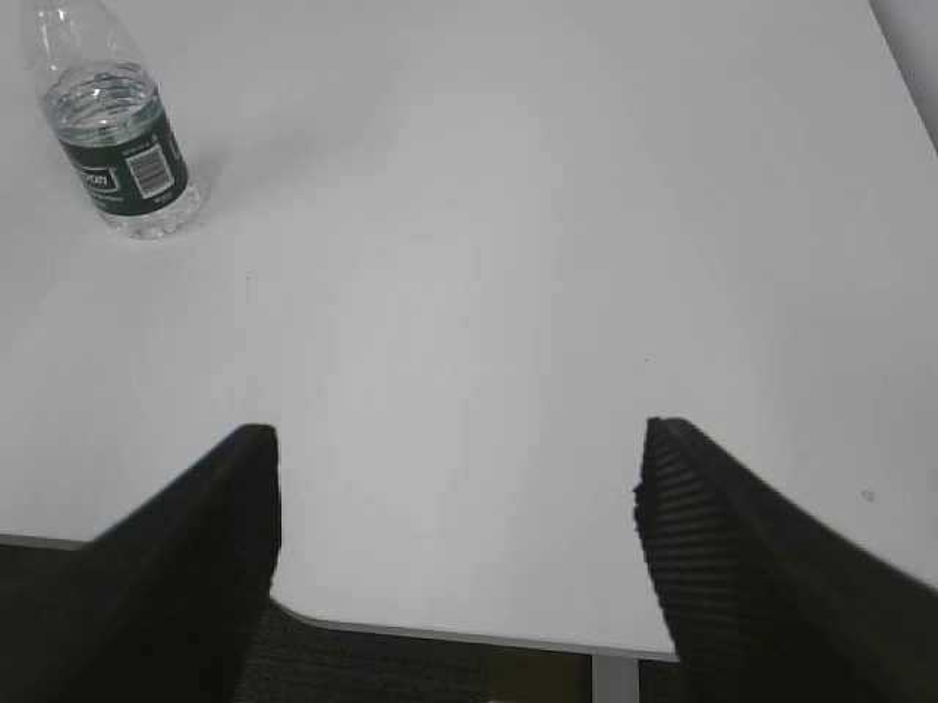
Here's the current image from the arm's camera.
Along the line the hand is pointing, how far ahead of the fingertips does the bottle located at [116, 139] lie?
roughly 289 millimetres
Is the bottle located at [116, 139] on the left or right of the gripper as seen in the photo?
left
